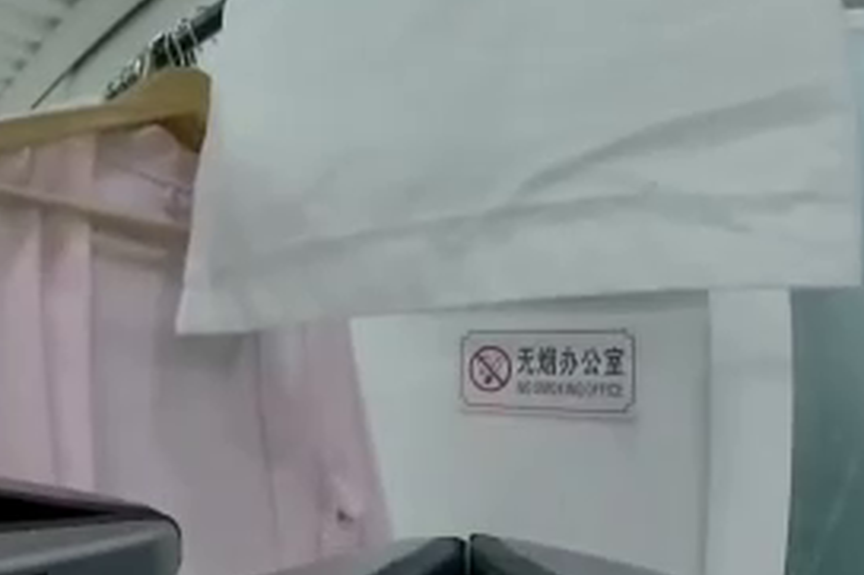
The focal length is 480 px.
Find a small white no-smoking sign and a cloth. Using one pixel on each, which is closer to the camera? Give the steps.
Small white no-smoking sign: pixel (513, 373), depth ≈ 66.2 cm
Cloth: pixel (61, 303), depth ≈ 28.8 cm
Comparison: 28.8 < 66.2
Closer: cloth
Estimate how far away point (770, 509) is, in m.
0.50
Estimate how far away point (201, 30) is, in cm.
39.5
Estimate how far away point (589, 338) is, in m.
0.62
